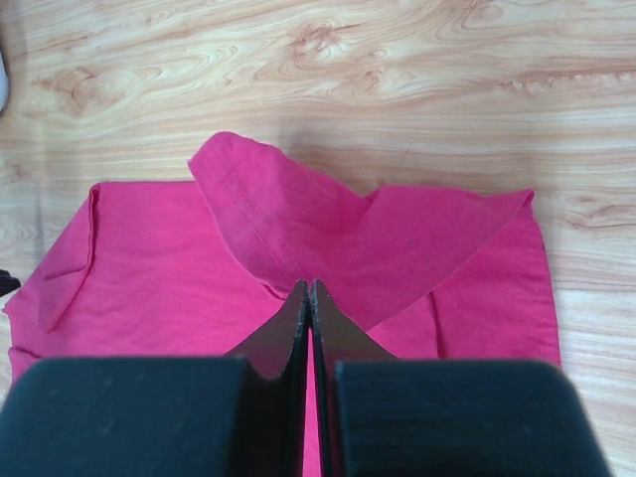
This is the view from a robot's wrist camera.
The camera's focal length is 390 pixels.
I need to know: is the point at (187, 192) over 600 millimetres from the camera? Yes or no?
No
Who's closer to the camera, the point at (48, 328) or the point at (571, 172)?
point at (571, 172)
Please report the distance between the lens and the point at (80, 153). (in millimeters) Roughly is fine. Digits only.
447
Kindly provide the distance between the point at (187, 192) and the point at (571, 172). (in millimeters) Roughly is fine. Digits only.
311
